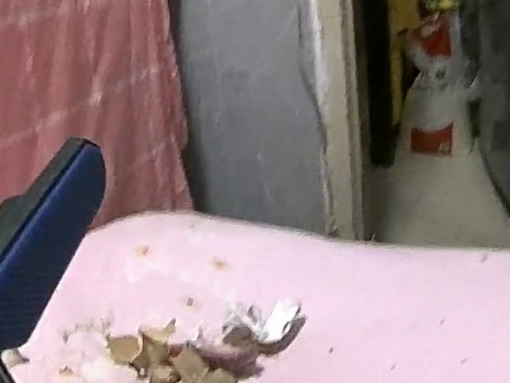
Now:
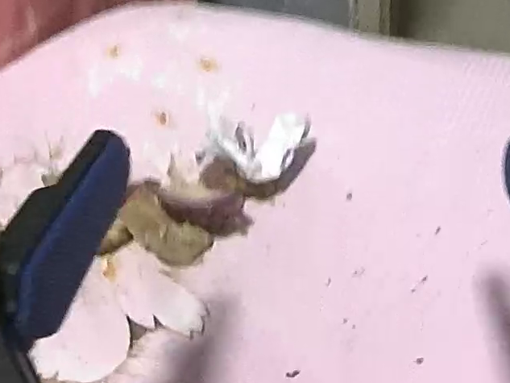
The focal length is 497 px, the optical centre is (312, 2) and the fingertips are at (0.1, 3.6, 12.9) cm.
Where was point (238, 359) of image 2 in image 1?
out of view
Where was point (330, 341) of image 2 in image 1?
out of view
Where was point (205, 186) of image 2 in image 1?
[229, 345]
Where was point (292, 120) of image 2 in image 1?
[289, 303]
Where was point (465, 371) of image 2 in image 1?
out of view
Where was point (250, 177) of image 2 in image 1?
[261, 340]
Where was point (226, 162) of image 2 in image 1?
[243, 330]
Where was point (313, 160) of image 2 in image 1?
[304, 328]
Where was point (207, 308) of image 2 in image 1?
out of view
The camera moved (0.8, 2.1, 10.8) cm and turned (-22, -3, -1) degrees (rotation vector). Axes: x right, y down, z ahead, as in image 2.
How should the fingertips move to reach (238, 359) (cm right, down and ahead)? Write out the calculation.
In image 1: out of view, so can't triangulate
Depth ≈ 12.9 cm
Right of the camera ≈ -2.4 cm
Down from the camera ≈ 11.5 cm
From the fingertips = (right, down, depth) − fingertips = (-2.4, 11.5, 12.9) − (0.1, 3.6, 12.9) = (-2.5, 7.9, 0.0) cm
Would the fingertips close on that exact spot? no
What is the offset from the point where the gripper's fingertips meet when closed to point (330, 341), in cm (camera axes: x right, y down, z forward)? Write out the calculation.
In image 1: out of view, so can't triangulate
Depth ≈ 13.6 cm
Right of the camera ≈ 0.6 cm
Down from the camera ≈ 11.2 cm
From the fingertips = (right, down, depth) − fingertips = (0.6, 11.2, 13.6) − (0.1, 3.6, 12.9) = (0.5, 7.6, 0.7) cm
Would the fingertips close on that exact spot? no
